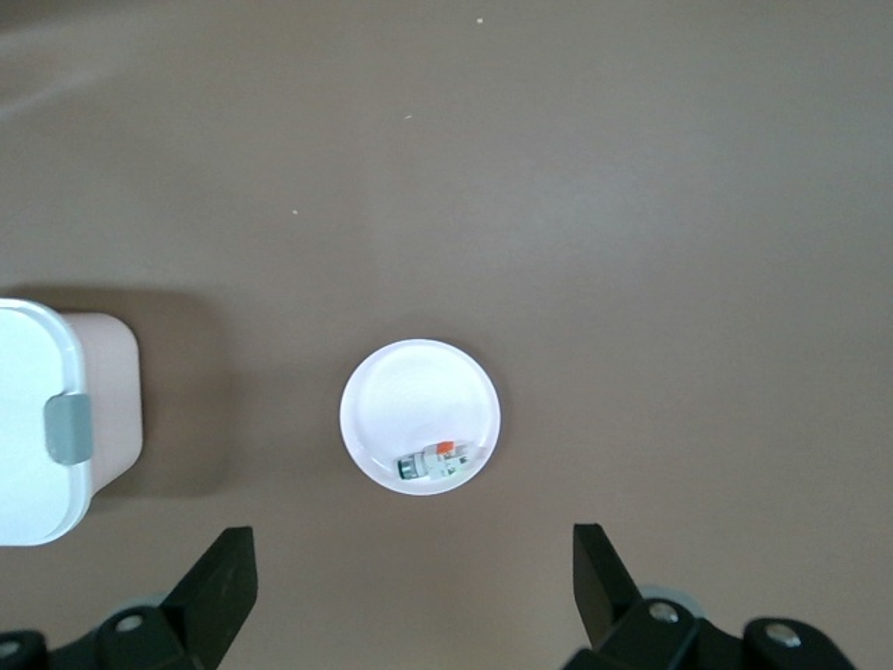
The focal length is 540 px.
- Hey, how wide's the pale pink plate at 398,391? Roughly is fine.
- 19 centimeters
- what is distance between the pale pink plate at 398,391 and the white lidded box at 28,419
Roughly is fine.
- 36 centimeters
